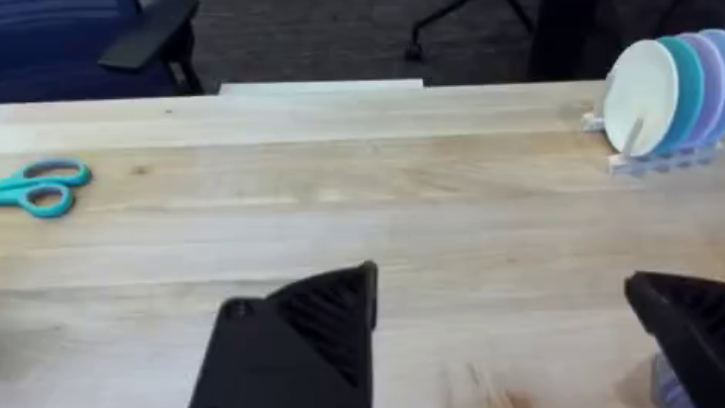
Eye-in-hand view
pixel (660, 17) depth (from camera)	214cm
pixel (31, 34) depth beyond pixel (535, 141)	59cm
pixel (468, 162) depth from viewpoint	62cm
